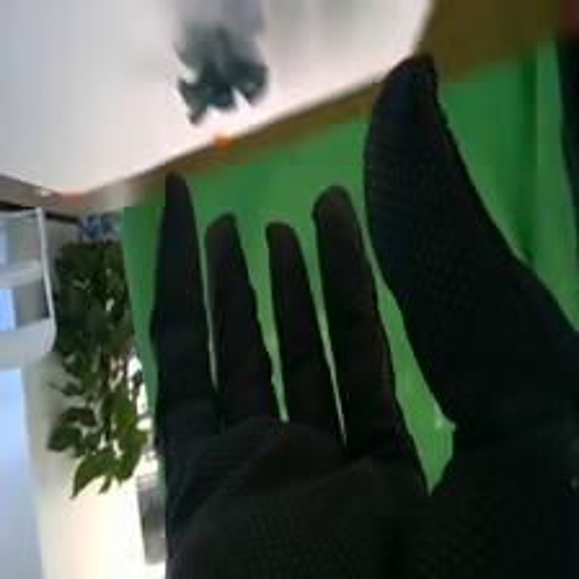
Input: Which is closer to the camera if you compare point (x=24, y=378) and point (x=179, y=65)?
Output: point (x=179, y=65)
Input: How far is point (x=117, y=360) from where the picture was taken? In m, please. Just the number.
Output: 2.83
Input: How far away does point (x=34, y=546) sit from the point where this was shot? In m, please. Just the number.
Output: 2.38
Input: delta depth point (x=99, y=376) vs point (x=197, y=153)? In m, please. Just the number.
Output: 2.44
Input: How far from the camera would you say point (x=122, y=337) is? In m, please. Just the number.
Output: 2.83
